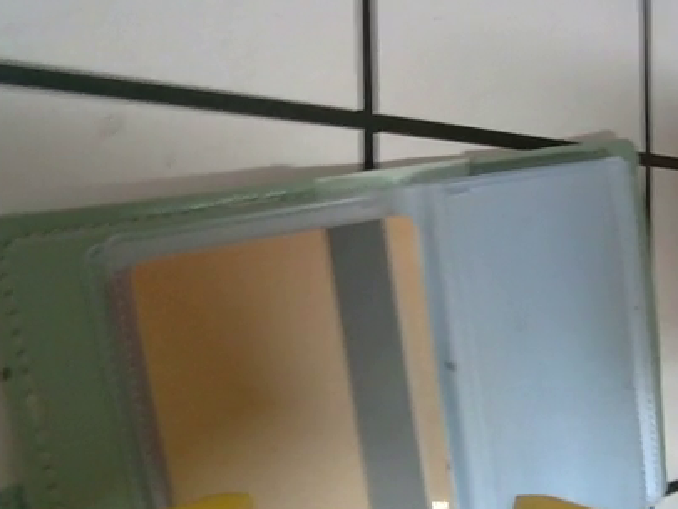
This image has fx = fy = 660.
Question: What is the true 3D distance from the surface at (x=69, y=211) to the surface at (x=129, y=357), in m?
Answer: about 0.024 m

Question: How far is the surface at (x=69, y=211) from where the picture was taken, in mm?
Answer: about 105 mm

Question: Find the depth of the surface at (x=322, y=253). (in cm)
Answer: about 12.4 cm

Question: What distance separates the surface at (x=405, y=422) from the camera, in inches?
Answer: about 5.2 in

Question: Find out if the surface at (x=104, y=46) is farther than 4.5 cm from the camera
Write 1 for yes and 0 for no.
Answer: 1

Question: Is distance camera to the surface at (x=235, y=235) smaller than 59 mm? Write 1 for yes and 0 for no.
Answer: 0

